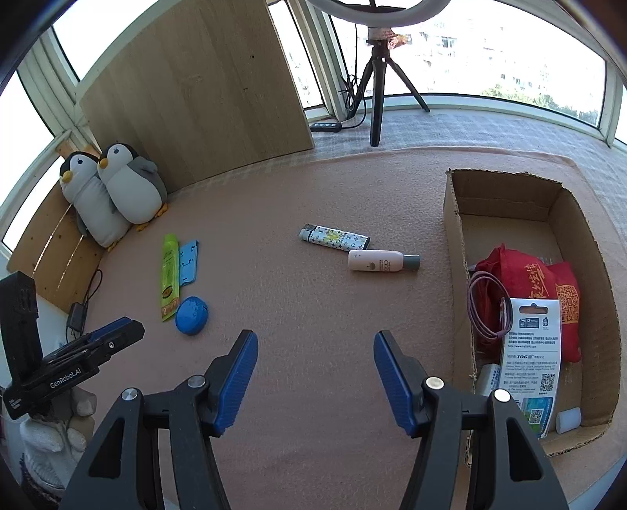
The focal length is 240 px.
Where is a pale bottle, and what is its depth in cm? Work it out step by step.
Pixel: (382, 261)
Edges: (347, 260), (420, 262)
Size in the image = sqrt((420 - 347)**2 + (262 - 260)**2) = 73 px
Actual size ~ 7.3 cm
Distance from the camera = focal length * actual size / size in the image = 240 * 7.3 / 73 = 24.0 cm
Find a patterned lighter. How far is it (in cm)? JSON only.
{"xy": [335, 237], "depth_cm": 27.0}
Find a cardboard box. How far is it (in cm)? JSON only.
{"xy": [455, 220], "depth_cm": 18.3}
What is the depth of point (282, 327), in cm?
24.5
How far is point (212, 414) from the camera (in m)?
0.062
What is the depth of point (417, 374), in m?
0.079
